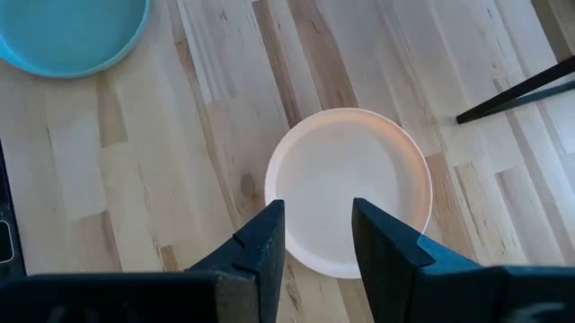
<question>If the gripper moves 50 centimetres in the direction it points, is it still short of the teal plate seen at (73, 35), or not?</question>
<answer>No</answer>
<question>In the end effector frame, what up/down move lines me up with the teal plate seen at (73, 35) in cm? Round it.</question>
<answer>8 centimetres up</answer>
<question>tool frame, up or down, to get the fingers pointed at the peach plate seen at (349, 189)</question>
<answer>Down</answer>
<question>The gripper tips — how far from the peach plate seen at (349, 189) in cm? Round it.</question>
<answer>24 centimetres</answer>
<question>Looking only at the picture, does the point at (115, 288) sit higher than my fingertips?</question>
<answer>No</answer>
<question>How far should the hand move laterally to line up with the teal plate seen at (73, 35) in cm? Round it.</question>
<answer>27 centimetres left</answer>
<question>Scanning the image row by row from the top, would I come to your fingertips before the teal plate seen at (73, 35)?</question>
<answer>No</answer>
